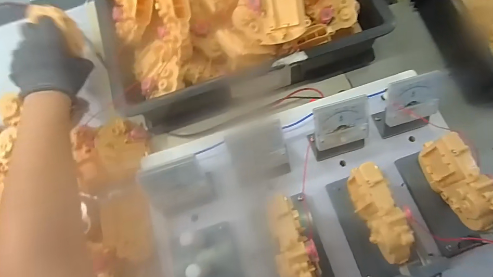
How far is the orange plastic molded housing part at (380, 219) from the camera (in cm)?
29.7
